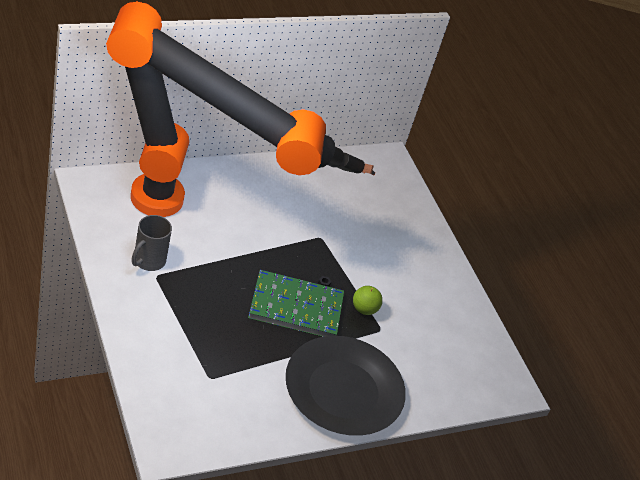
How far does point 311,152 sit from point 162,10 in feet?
8.369

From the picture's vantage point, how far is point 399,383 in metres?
2.594

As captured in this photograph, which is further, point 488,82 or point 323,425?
point 488,82

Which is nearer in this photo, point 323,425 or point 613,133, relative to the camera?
point 323,425

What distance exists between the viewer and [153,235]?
271.4 centimetres

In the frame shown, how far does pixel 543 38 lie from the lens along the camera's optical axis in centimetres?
532.0

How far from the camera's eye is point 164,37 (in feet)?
8.225

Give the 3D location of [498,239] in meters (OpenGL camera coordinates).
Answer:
(0.655, 0.002, -4.319)

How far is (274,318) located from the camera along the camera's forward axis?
104.19 inches

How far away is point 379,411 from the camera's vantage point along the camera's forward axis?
8.346 ft

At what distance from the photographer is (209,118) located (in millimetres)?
2907

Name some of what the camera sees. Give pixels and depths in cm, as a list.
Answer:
- book [296,304]: 269.0 cm
- mug [152,243]: 262.9 cm

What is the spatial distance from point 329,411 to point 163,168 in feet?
2.241

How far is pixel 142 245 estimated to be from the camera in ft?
8.607

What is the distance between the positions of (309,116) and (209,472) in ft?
2.566

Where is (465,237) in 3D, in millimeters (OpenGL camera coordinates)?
(530, 9, -4288)

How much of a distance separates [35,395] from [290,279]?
1084 millimetres

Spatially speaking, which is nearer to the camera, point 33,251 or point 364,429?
point 364,429
